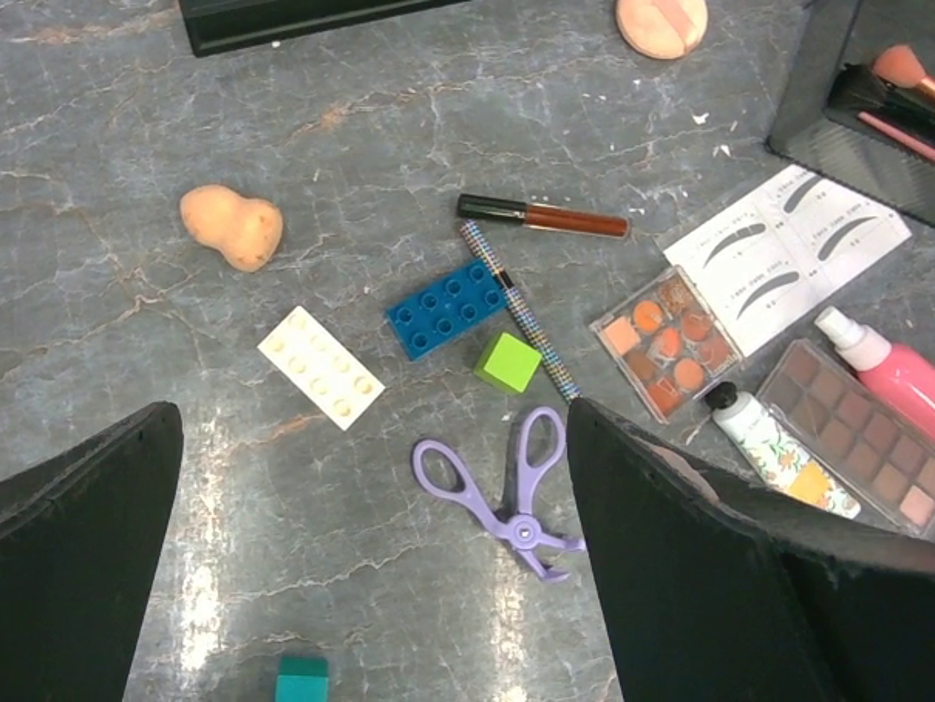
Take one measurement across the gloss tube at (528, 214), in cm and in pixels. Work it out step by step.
True size ≈ 10.1 cm
Edge pixels: (458, 205), (628, 229)
Apparent size = √((628 - 458)² + (229 - 205)²) = 172 px
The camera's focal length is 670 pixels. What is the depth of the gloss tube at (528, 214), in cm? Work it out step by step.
Depth = focal length × true size / apparent size = 670 × 10.1 / 172 = 39.3 cm
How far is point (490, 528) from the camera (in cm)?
35.4
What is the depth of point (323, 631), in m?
0.35
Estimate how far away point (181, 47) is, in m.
0.39
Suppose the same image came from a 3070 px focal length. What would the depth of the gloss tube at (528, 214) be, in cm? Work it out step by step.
Depth = focal length × true size / apparent size = 3070 × 10.1 / 172 = 180.3 cm
